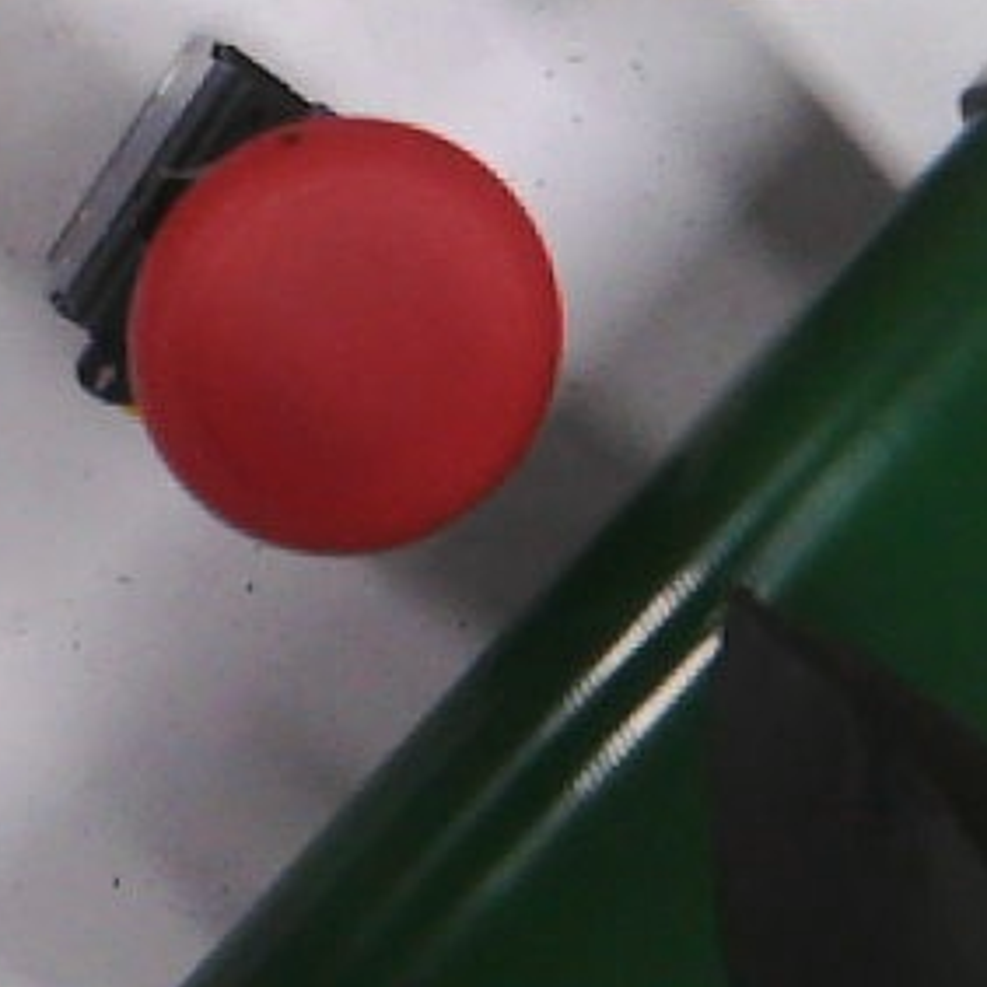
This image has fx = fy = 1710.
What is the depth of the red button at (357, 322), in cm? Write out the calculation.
Actual size ≈ 3.8 cm
Edges: (191, 489), (498, 182)
Size in pixels = √((498 − 191)² + (489 − 182)²) = 434 px
Distance from the camera = focal length × actual size ÷ size in pixels = 1710 × 3.8 ÷ 434 = 15.0 cm
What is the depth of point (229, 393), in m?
0.146
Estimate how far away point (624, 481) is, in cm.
23.8
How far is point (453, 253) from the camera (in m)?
0.147
